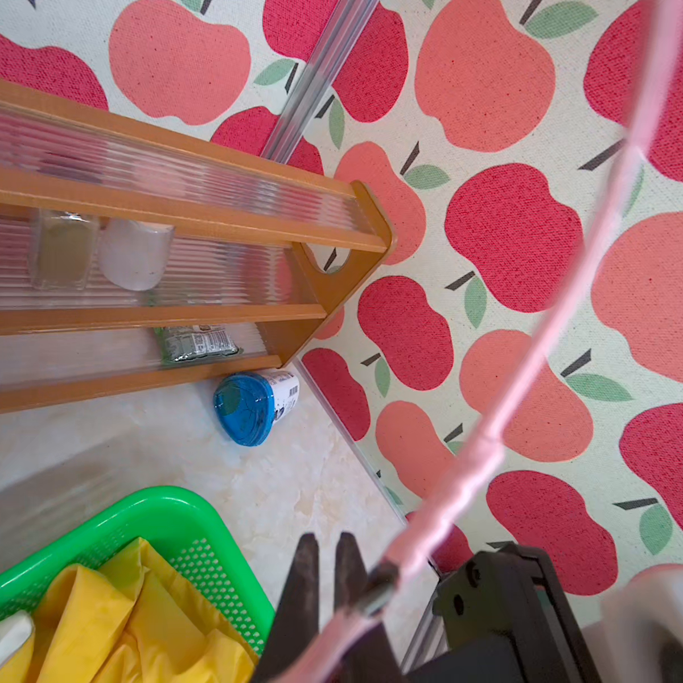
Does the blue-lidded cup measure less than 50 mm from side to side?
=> no
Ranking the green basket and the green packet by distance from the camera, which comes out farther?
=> green packet
